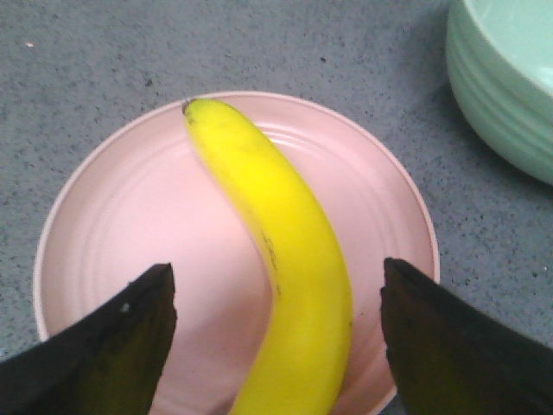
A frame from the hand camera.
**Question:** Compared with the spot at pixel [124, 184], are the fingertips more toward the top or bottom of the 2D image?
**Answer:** Bottom.

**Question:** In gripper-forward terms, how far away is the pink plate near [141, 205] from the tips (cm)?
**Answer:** 12.6 cm.

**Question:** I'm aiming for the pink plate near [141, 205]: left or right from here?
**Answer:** Left.

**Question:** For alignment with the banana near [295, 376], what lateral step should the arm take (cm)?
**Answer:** Right by 0.8 cm.

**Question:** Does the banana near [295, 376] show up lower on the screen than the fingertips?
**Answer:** Yes.

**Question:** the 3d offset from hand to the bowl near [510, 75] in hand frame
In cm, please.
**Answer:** Right by 10.6 cm, up by 5.2 cm, forward by 9.8 cm.

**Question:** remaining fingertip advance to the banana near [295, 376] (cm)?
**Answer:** 3.0 cm.

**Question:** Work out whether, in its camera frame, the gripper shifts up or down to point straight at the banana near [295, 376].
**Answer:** Down.

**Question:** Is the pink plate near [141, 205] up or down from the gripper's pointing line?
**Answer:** Down.

